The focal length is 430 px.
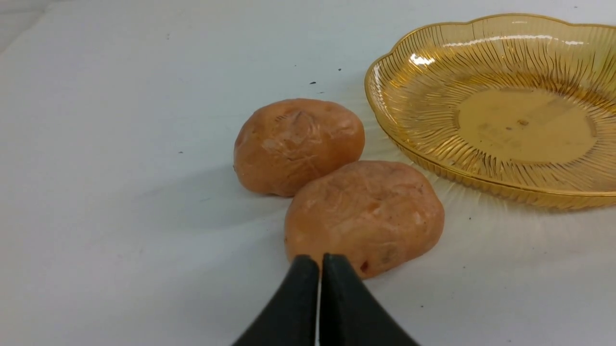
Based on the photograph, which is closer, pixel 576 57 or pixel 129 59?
pixel 576 57

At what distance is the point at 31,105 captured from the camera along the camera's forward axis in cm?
40.8

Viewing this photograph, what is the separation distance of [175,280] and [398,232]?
0.445 ft

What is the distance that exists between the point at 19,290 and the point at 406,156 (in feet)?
0.872

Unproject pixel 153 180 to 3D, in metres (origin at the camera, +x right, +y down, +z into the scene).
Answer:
(-0.117, 0.002, 0.326)

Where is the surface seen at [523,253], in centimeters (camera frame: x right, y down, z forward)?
(13.0, 4.6, 26.7)

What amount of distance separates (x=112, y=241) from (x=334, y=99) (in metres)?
0.216

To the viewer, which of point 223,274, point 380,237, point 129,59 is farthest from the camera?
point 129,59

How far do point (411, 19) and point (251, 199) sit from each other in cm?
34.2

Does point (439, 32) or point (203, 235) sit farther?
point (439, 32)

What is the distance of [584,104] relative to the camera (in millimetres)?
358

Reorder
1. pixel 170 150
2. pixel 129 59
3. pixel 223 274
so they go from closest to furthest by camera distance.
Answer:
1. pixel 223 274
2. pixel 170 150
3. pixel 129 59

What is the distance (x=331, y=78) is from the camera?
42.1 centimetres

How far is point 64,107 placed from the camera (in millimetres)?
402

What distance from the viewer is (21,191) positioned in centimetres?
32.2

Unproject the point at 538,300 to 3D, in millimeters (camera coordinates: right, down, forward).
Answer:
(127, 68, 243)

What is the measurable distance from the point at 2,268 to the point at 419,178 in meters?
0.261

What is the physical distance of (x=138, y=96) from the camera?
409 millimetres

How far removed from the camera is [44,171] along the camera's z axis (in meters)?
0.338

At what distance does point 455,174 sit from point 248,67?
0.258 metres

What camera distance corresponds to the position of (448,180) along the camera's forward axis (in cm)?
29.3

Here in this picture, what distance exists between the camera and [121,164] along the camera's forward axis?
0.341 meters

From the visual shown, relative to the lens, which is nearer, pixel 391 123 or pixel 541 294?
pixel 541 294
